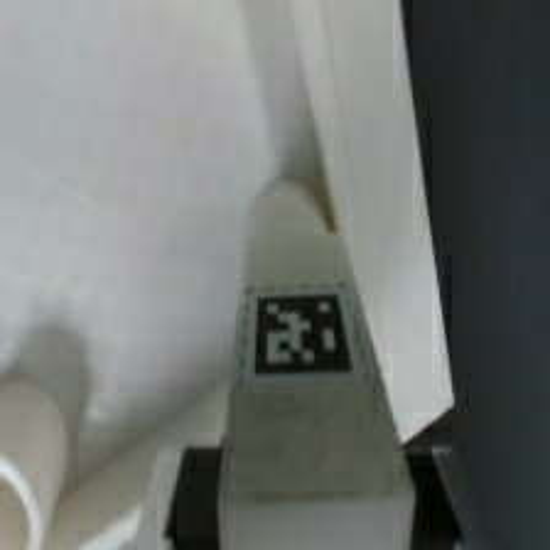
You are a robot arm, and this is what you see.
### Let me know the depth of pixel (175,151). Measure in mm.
About 139 millimetres

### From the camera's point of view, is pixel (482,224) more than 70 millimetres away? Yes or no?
Yes

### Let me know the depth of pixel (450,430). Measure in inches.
About 7.0 inches

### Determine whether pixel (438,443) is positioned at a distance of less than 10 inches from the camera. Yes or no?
Yes

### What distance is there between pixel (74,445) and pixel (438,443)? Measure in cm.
About 15.9 centimetres

